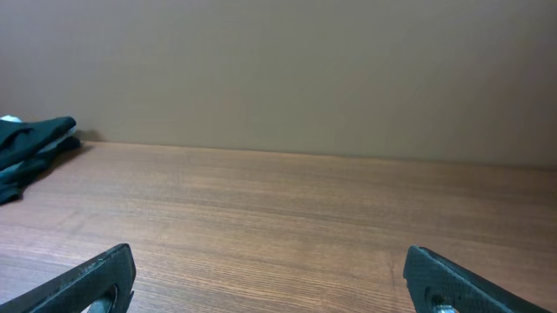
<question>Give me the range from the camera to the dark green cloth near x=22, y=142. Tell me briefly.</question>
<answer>From the viewpoint of this photo, the dark green cloth near x=22, y=142 is 23.3 in away.</answer>
